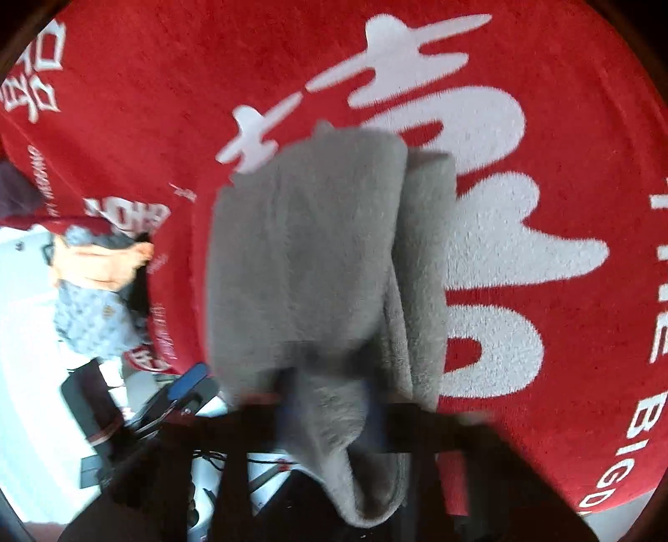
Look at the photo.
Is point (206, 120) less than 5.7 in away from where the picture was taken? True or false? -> false
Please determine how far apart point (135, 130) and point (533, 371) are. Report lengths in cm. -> around 49.3 cm
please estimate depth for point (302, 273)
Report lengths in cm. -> around 14.5 cm
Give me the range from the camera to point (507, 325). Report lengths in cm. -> around 11.3 cm
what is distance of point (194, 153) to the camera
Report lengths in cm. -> around 32.3 cm
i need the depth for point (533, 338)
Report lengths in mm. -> around 102 mm
